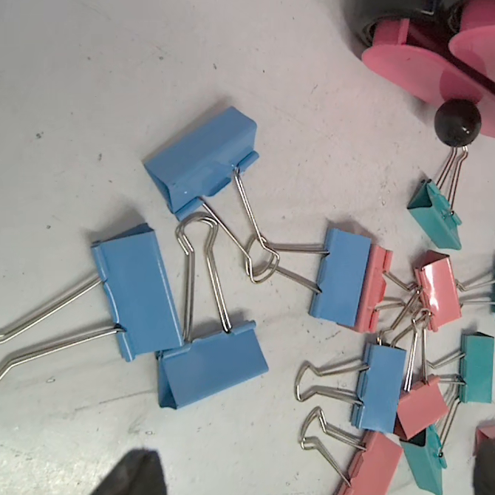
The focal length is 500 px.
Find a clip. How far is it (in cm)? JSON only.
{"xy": [193, 168], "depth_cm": 22.2}
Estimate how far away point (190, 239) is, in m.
0.240
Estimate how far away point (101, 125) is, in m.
0.209
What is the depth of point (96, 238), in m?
0.210
